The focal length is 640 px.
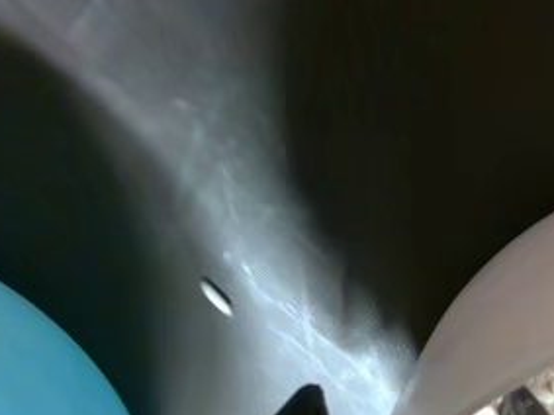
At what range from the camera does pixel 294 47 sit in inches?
3.53

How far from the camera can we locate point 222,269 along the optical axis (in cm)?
10.8

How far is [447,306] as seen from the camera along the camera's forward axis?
0.100 metres

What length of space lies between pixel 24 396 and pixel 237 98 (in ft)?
0.171

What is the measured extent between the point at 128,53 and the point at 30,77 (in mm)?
16

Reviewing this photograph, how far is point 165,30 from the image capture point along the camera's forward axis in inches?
3.68

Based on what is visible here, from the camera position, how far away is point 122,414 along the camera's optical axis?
11.9cm

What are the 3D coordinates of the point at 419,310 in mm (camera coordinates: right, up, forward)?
(23, -17, 102)

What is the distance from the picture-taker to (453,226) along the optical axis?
3.71 inches

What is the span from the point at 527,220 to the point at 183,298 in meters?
0.058

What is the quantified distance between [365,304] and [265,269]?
0.017 meters

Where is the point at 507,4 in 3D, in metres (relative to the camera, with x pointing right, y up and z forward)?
(0.030, 0.027, 0.080)

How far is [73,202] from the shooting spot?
0.360 feet

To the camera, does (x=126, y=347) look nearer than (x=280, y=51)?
No

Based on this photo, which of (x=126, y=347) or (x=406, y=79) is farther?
(x=126, y=347)

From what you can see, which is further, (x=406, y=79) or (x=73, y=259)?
(x=73, y=259)

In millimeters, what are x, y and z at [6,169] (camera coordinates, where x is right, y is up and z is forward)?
(-41, 6, 110)

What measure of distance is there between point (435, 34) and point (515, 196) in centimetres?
2.7

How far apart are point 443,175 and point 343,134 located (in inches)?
0.63

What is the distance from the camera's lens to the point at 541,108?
0.275 ft

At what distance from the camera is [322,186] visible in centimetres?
9.7
